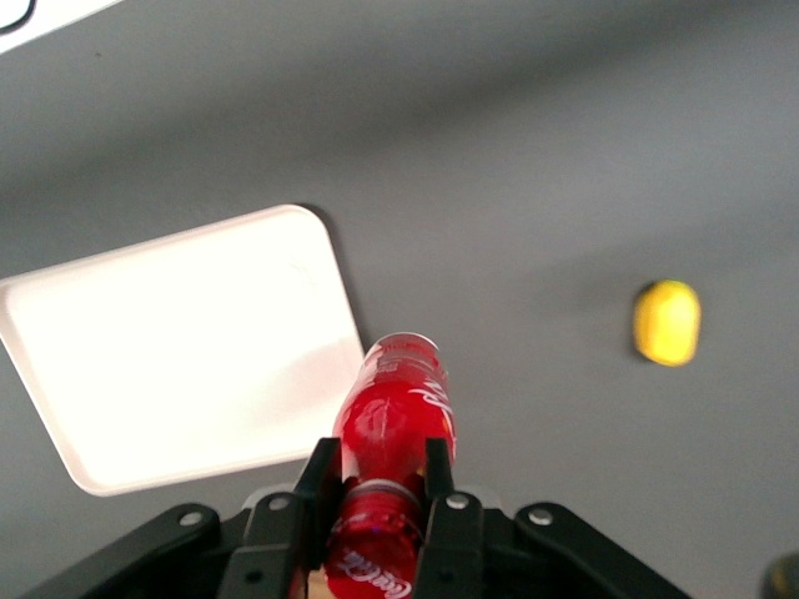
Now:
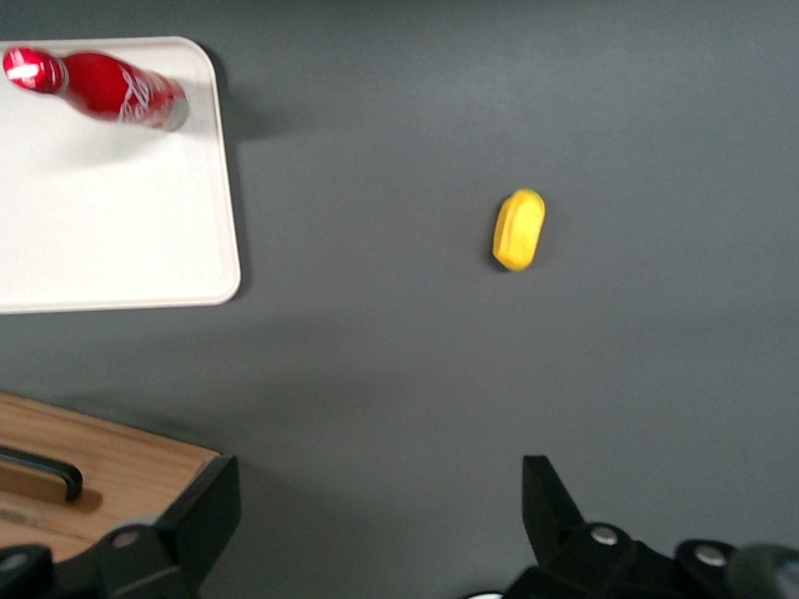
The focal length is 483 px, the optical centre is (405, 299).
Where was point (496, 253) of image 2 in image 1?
[644, 350]
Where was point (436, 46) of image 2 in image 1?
[544, 153]
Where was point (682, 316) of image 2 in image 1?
out of view
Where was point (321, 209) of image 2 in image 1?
[450, 335]
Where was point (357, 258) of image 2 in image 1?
[494, 376]
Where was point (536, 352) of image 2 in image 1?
[699, 435]
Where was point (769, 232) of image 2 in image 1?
out of view
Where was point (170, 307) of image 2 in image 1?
hidden
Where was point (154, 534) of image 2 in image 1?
on the gripper
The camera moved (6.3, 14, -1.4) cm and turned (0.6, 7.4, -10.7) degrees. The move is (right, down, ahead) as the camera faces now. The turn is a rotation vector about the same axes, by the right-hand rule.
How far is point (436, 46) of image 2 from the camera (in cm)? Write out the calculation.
In image 1: (544, 153)
Lens distortion: small
Without the rotation = (544, 153) rotated by (-0.6, -7.4, 10.7) degrees = (502, 185)
Disparity in y = 185 - 46 = 139 px
Pixels from centre = 185 - 299 = -114 px
Depth = (focal length · move down - pixels from centre · move ahead) / disparity = (483 · 14 - (-114) · (-1.4)) / 139 = (6762 - 159.6) / 139 = 6602.4 / 139 = 47.5 cm
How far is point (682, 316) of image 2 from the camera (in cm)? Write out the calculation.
In image 1: out of view, so can't triangulate
Estimated depth ≈ 55.5 cm
